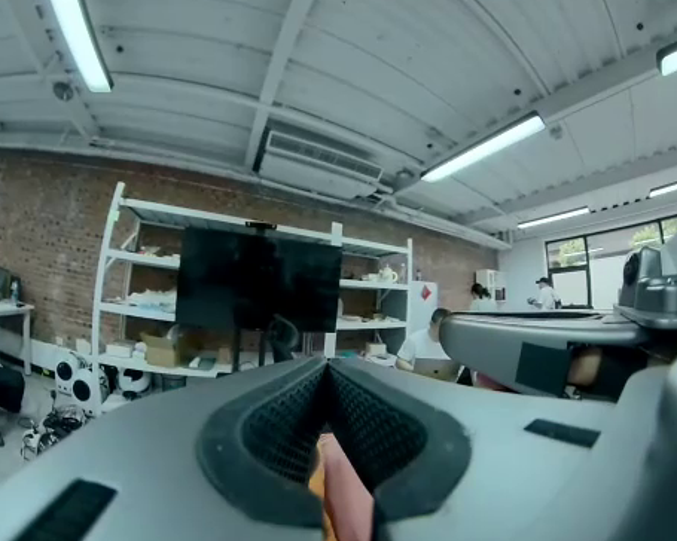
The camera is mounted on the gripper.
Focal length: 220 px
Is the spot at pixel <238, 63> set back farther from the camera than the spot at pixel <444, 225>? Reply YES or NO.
NO.
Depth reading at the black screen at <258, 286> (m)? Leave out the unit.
1.56
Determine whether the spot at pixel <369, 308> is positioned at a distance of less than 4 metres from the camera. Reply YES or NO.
YES.
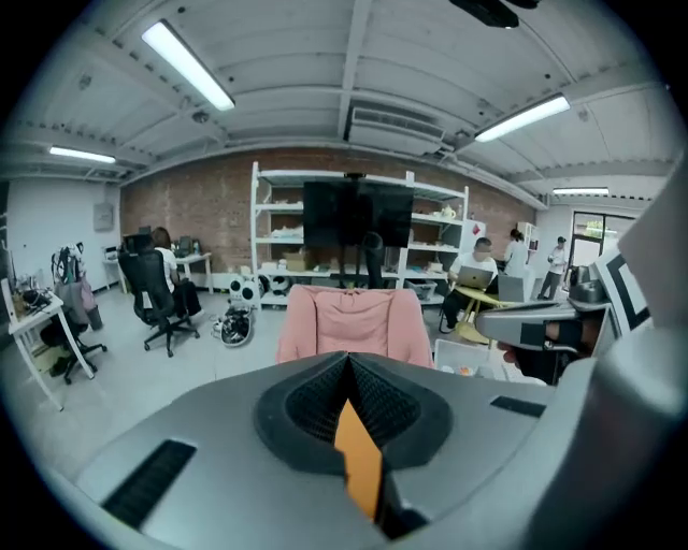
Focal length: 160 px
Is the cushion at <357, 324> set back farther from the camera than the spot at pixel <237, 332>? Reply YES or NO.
NO.
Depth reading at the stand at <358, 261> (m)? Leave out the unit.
1.97
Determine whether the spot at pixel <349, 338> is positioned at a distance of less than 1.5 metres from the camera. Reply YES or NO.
YES.
